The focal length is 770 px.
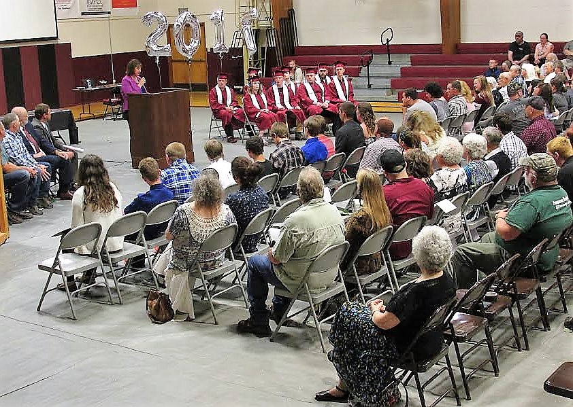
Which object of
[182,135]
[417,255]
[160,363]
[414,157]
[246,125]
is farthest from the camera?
[246,125]

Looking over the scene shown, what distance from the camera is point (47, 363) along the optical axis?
513cm

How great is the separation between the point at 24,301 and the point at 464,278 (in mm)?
3530

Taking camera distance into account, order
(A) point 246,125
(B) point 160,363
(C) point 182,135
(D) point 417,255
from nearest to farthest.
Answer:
(D) point 417,255
(B) point 160,363
(C) point 182,135
(A) point 246,125

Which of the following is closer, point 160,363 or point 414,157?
point 160,363

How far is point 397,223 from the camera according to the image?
588 centimetres

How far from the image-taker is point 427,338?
4266mm

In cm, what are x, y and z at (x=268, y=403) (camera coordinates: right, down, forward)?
(-11, 117, 447)

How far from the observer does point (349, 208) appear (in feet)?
25.6

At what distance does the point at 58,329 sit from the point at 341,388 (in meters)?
2.36

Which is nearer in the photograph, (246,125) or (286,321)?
(286,321)

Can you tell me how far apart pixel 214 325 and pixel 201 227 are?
735 millimetres

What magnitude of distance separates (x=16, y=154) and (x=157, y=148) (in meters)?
2.49

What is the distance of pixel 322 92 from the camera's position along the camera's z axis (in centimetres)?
1391

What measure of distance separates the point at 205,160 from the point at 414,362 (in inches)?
313

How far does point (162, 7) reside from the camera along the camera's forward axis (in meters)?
21.5

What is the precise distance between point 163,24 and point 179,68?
9.22 meters

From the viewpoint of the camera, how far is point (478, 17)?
1808 cm

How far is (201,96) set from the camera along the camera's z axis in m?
20.9

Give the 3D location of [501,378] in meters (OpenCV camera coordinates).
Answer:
(1.33, 1.09, 4.74)

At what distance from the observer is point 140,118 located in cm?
1091

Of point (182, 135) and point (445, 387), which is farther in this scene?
point (182, 135)

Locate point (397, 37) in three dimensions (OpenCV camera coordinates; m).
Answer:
(2.73, -4.12, 18.95)
